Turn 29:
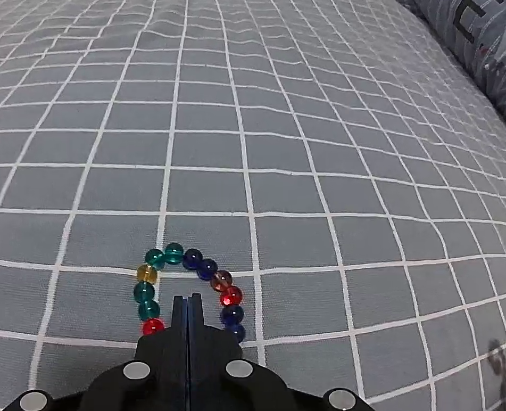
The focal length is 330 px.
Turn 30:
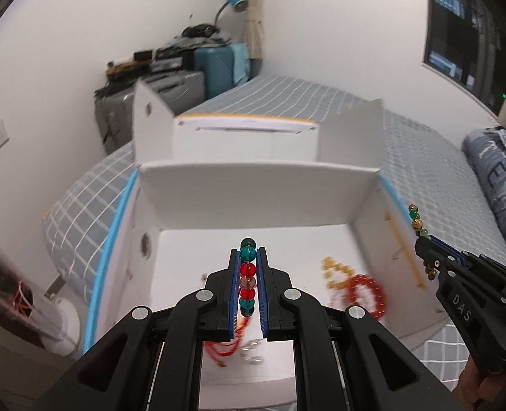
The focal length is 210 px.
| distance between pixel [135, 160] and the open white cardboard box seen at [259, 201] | 0.169 metres. |
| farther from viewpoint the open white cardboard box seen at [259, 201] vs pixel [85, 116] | Pixel [85, 116]. |
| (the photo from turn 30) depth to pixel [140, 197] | 0.223 metres. |
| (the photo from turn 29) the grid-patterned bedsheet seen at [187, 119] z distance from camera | 0.235 metres. |
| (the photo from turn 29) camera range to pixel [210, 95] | 0.264 metres. |
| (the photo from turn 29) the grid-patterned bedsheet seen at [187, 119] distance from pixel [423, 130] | 0.267 metres. |
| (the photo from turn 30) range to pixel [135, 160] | 0.214 metres. |
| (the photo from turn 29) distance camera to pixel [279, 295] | 0.158 metres. |
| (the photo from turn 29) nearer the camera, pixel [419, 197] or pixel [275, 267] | Pixel [275, 267]. |
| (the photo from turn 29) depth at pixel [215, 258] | 0.163 metres. |
